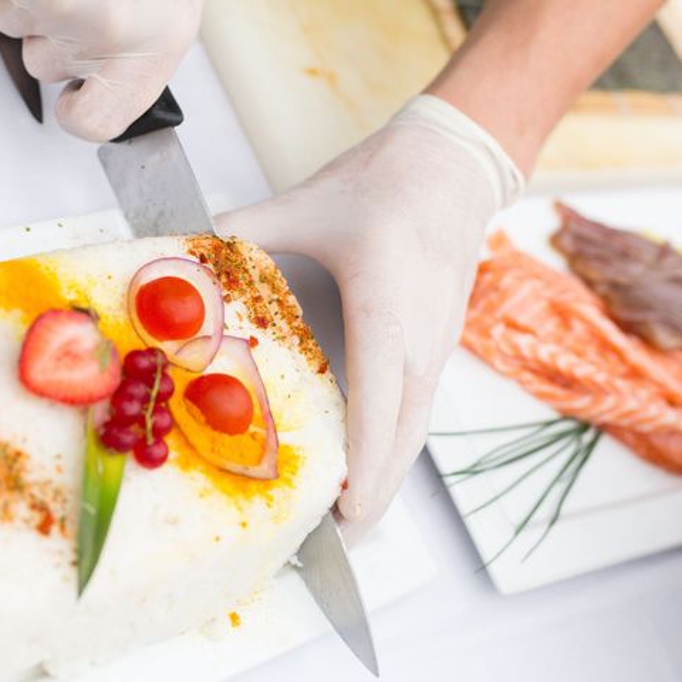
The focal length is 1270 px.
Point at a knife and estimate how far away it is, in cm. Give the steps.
Pixel: (186, 212)
Edges: (135, 122), (374, 672)
Span in pixels = √((374 - 135)² + (672 - 122)²) = 600 px
Physical span ≈ 23.8 cm
Depth = focal length × physical span / span in pixels = 1270 × 23.8 / 600 = 50.4 cm
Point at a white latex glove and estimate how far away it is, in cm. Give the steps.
Pixel: (392, 274)
Edges: (358, 534), (414, 100)
Span in pixels = √((414 - 358)² + (534 - 100)²) = 438 px
Physical span ≈ 18.0 cm
Depth = focal length × physical span / span in pixels = 1270 × 18.0 / 438 = 52.2 cm
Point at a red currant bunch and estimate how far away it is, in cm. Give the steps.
Pixel: (141, 409)
Edges: (137, 461), (147, 348)
Span in pixels = √((147 - 137)² + (461 - 348)²) = 113 px
Physical span ≈ 3.6 cm
Depth = focal length × physical span / span in pixels = 1270 × 3.6 / 113 = 40.5 cm
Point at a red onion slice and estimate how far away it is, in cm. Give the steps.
Pixel: (259, 392)
Edges: (225, 337), (267, 479)
Span in pixels = √((267 - 225)² + (479 - 337)²) = 148 px
Physical span ≈ 5.1 cm
Depth = focal length × physical span / span in pixels = 1270 × 5.1 / 148 = 43.8 cm
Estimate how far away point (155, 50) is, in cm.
49.5
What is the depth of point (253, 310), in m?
0.462
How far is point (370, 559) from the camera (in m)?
0.500
